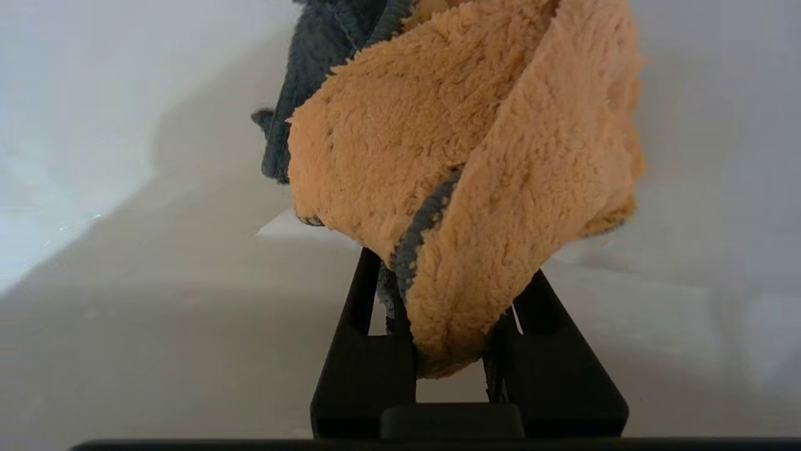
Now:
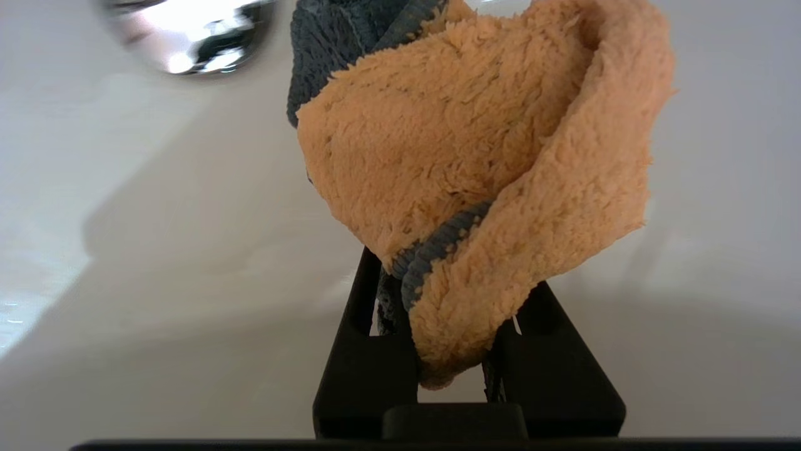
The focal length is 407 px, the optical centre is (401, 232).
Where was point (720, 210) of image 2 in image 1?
out of view
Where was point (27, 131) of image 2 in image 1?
out of view
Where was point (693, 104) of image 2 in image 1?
out of view
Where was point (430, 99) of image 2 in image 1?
moved
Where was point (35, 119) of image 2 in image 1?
out of view
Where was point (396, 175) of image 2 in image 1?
moved
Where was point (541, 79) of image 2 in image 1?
moved
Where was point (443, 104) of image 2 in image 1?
moved
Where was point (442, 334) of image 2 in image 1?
moved
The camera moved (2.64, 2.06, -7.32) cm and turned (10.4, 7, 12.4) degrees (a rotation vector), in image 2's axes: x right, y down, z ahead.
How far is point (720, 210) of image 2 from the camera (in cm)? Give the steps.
In image 1: out of view, so can't triangulate
Depth ≈ 20.3 cm
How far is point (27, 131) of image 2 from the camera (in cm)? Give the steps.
In image 1: out of view, so can't triangulate
Depth ≈ 20.1 cm
